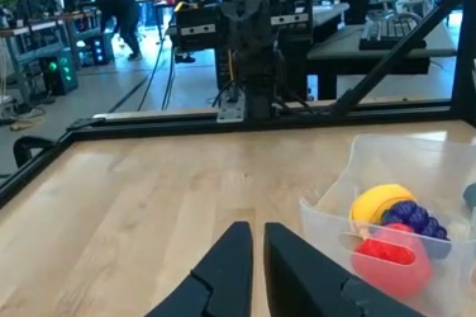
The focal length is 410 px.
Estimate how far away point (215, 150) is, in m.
0.696
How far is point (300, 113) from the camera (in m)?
0.776
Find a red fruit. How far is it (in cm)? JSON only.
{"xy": [389, 259], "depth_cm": 32.4}
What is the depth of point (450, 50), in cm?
93.3
